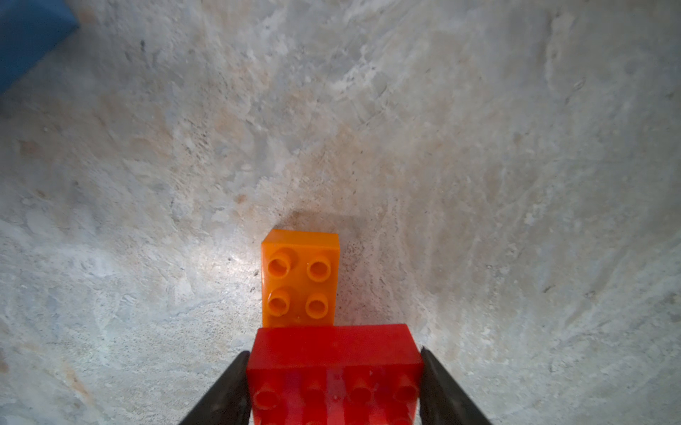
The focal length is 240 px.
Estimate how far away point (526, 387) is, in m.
0.140
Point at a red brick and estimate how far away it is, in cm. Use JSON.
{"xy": [331, 371], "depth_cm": 7.5}
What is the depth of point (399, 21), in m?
0.094
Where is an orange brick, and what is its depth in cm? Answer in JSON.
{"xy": [300, 280], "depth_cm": 9.0}
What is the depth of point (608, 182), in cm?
11.1
